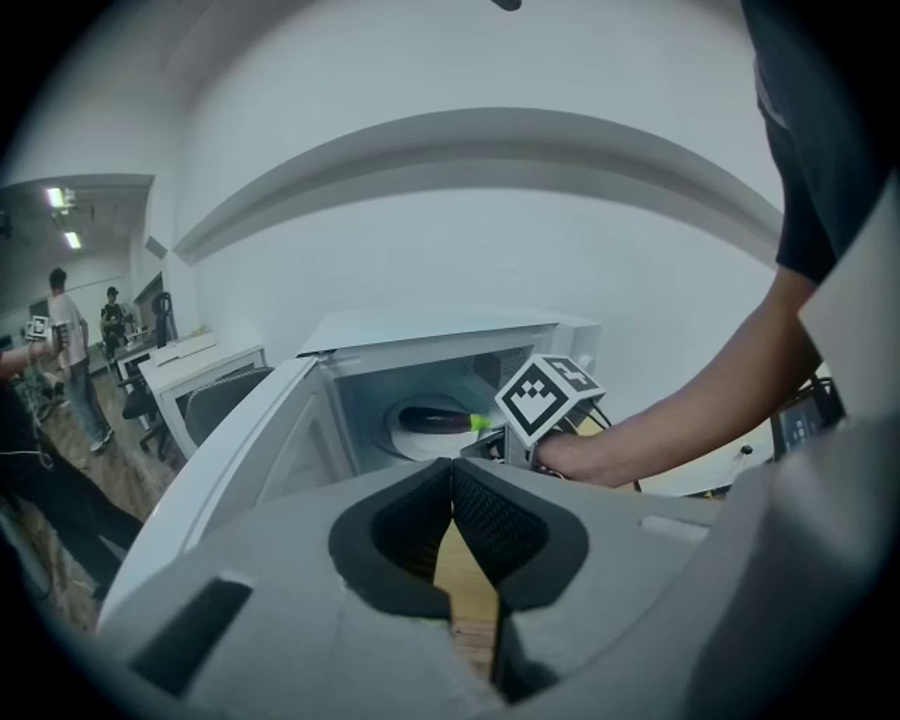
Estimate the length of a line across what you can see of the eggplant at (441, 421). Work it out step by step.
Actual size: about 16.8 cm
Edges: (398, 418), (486, 426)
Apparent size = sqrt((486 - 398)^2 + (426 - 418)^2) = 88 px
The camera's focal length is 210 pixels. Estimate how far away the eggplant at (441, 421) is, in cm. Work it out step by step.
Distance from the camera = focal length * actual size / apparent size = 210 * 16.8 / 88 = 40.1 cm
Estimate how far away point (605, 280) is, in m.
0.530
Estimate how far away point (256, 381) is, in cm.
50.6
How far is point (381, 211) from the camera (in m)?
0.598
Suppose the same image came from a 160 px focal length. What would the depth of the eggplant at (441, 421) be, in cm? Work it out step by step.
Distance from the camera = focal length * actual size / apparent size = 160 * 16.8 / 88 = 30.5 cm
